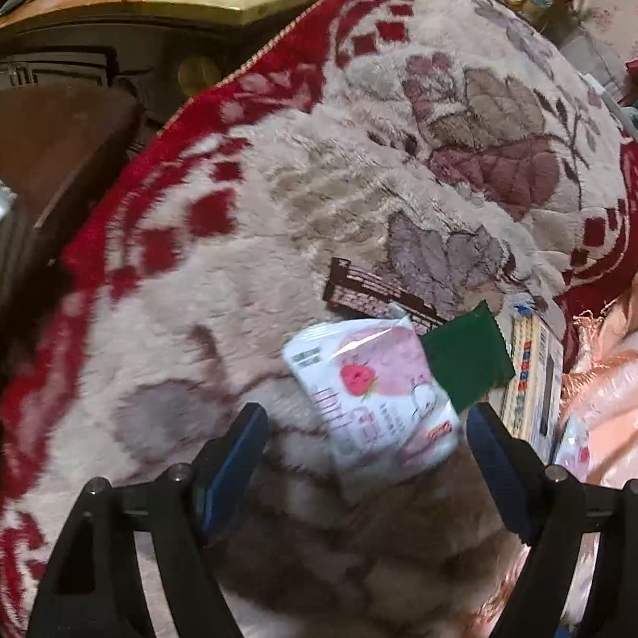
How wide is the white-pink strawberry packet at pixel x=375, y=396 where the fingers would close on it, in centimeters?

5.1

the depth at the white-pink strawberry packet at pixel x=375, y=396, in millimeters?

128

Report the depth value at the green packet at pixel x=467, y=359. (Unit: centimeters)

17.0

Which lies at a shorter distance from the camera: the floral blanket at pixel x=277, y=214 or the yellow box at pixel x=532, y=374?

floral blanket

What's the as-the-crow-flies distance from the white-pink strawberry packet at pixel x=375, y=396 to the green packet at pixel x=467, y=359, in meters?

0.068

